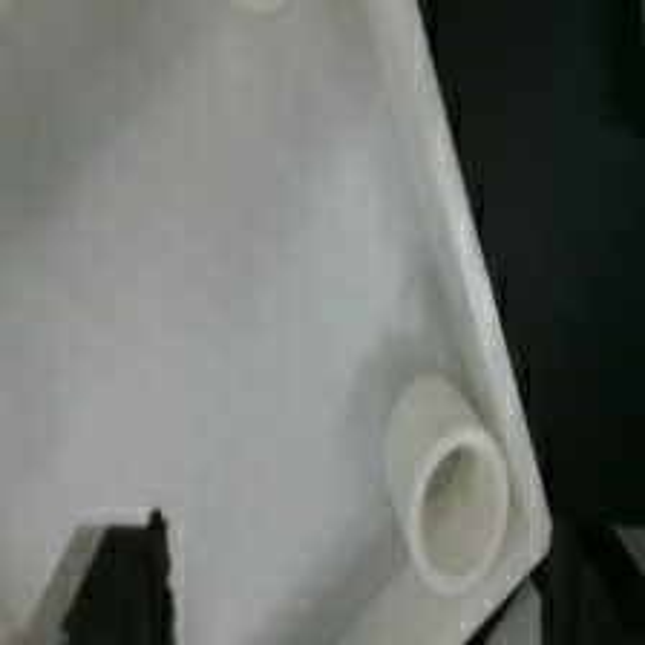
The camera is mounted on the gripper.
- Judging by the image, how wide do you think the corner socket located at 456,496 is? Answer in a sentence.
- The width of the corner socket located at 456,496 is 3.8 cm.
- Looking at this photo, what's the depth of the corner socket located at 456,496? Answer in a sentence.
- In camera coordinates, the corner socket located at 456,496 has a depth of 16.7 cm.
